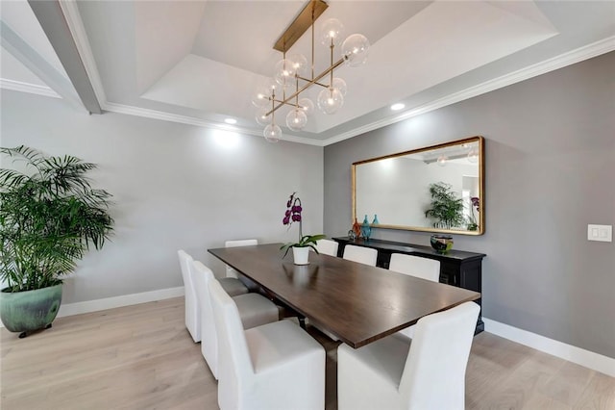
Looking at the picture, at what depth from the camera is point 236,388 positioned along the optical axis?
128cm

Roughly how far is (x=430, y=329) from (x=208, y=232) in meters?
3.55

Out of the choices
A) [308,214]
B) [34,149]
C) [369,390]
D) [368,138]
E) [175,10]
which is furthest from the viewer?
[308,214]

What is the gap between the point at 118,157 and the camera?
11.0 ft

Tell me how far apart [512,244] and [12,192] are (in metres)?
5.04

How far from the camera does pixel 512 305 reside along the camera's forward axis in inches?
100

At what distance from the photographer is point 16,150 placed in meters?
2.81

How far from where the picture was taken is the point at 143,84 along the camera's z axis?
113 inches

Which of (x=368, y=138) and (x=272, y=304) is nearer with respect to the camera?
(x=272, y=304)

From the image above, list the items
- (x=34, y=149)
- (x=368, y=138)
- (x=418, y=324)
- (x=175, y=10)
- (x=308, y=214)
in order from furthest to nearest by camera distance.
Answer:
(x=308, y=214) > (x=368, y=138) > (x=34, y=149) > (x=175, y=10) > (x=418, y=324)

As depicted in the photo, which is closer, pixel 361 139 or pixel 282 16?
pixel 282 16

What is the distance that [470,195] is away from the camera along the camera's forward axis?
2.86 meters

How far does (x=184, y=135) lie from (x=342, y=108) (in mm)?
2355

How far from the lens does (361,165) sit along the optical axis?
427cm

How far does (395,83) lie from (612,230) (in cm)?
231

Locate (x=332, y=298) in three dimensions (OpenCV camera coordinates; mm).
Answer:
(142, 542, 1492)

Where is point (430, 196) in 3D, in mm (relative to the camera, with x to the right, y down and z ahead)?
(1558, -103, 3256)

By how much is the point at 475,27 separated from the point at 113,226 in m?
4.46

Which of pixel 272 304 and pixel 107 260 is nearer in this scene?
pixel 272 304

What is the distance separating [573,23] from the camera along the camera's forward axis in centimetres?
186

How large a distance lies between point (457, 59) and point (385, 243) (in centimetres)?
230

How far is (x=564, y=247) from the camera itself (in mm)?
2256

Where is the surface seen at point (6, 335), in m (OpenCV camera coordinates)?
(-3.05, 1.32, 2.62)
